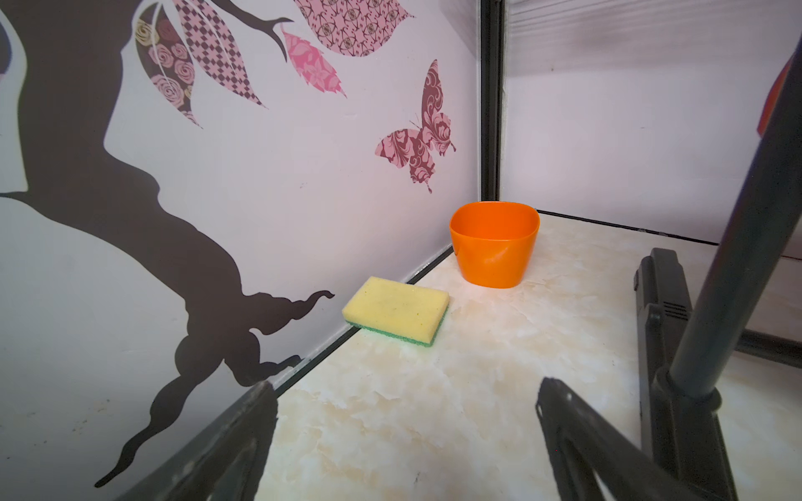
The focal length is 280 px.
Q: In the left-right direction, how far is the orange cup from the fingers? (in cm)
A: 13.7 centimetres right.
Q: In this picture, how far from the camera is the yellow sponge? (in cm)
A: ~32.1 centimetres.
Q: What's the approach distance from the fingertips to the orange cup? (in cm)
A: ~32.3 centimetres.
